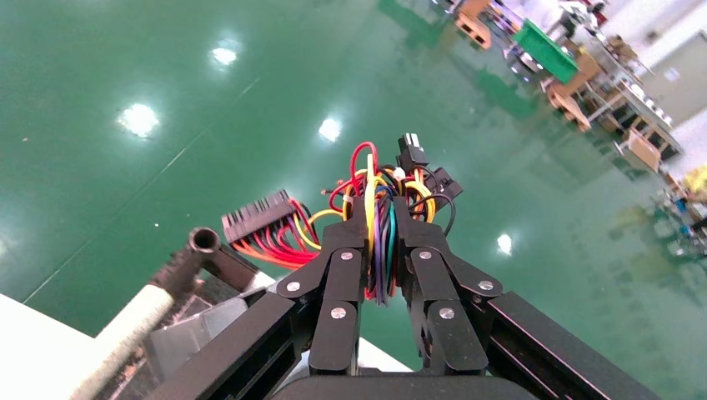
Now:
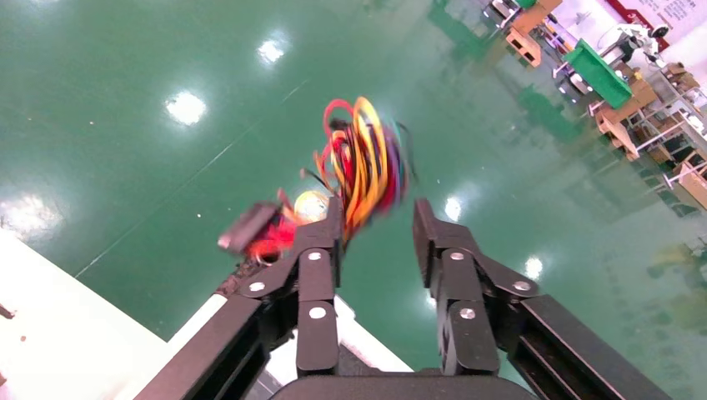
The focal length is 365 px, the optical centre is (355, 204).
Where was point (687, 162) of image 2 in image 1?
[633, 128]
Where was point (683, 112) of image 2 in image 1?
[625, 81]
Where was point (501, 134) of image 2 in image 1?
[459, 117]
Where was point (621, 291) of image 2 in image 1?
[586, 256]
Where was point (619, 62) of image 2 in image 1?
[563, 39]
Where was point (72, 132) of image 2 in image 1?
[4, 150]
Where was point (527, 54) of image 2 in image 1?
[477, 37]
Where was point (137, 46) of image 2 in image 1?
[71, 55]
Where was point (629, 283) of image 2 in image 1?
[593, 248]
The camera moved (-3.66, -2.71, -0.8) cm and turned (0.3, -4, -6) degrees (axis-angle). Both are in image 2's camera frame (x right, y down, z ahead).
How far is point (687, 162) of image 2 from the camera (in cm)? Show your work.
Match in image 1: (633, 128)
Lens distortion: small
Corrected for the turn = (633, 128) rotated by (-0.3, 4, 6) degrees = (682, 158)
Shift in x = 682 − 687 = -5 px, too small to triangulate
Depth by eye ≈ 370.7 cm
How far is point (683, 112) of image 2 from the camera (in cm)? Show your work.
Match in image 1: (625, 81)
Lens distortion: small
Corrected for the turn = (625, 81) rotated by (-0.3, 4, 6) degrees = (678, 108)
Shift in x = 678 − 683 = -5 px, too small to triangulate
Depth by eye ≈ 373.5 cm
